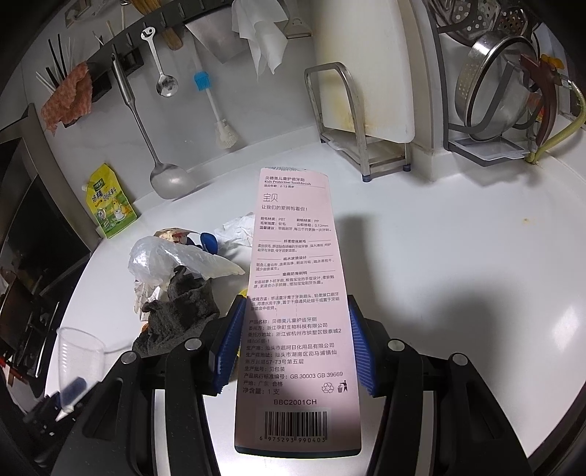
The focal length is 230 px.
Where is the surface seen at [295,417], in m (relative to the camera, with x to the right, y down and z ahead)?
(0.000, 0.068, 0.073)

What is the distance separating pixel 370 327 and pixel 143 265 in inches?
6.92

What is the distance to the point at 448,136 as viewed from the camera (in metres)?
0.218

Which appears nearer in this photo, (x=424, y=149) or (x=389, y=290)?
(x=389, y=290)

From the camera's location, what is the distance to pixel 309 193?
163mm

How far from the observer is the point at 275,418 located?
0.237 feet

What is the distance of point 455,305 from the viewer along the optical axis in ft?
0.469

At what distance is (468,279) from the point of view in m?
0.153

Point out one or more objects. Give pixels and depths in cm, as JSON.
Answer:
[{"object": "pink toothbrush package", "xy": [297, 311], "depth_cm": 11.1}]

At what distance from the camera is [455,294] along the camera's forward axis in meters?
0.149

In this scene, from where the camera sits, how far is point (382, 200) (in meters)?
0.258

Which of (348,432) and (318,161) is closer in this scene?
(348,432)

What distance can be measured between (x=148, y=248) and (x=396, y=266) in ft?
0.706

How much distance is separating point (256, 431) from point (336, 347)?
0.052m

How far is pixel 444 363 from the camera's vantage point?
0.067 m

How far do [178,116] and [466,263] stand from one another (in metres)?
0.534

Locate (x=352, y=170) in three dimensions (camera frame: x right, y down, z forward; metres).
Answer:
(0.091, -0.124, 0.328)

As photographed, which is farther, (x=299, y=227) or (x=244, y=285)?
(x=244, y=285)
